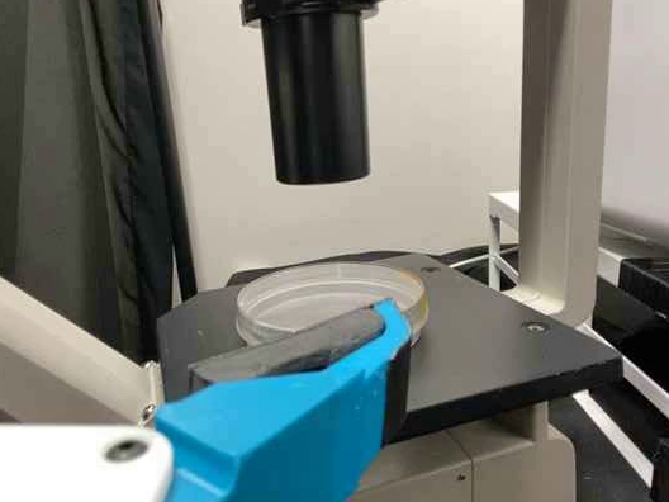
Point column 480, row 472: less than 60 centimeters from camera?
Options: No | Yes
Yes
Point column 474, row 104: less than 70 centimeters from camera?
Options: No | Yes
No
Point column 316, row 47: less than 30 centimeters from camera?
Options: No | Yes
Yes
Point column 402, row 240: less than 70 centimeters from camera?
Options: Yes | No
No
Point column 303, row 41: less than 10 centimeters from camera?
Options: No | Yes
No
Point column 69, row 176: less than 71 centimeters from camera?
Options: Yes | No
No
